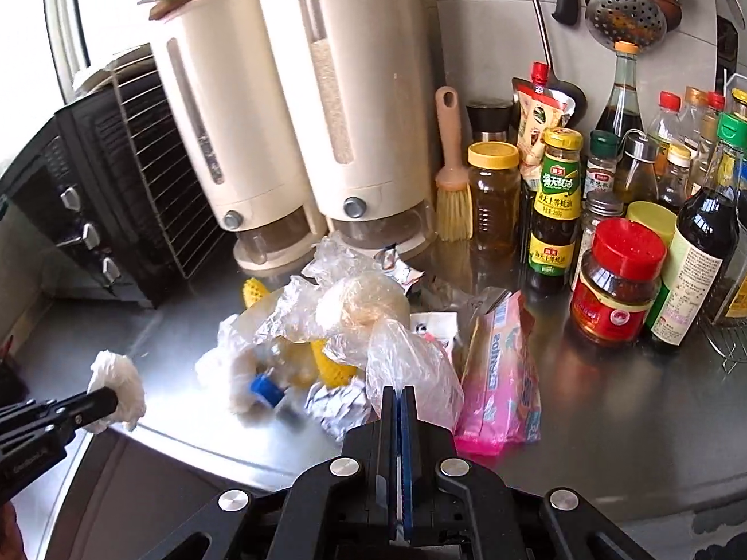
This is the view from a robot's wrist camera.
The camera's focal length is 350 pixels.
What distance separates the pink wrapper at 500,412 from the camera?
Depth: 26.7cm.

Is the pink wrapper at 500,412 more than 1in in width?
Yes

